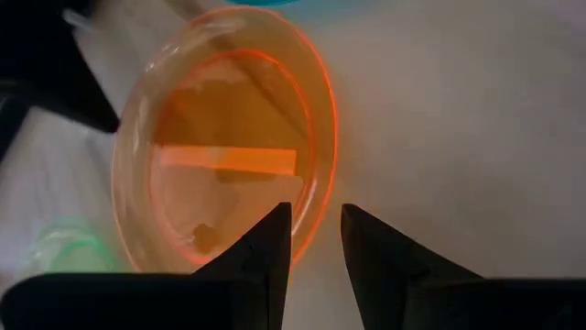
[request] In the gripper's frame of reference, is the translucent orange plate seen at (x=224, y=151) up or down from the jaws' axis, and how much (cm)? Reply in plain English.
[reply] Go 0.8 centimetres up.
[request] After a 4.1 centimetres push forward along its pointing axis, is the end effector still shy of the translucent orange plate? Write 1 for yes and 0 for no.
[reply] 1
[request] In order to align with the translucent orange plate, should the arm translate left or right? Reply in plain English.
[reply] I'd say left.
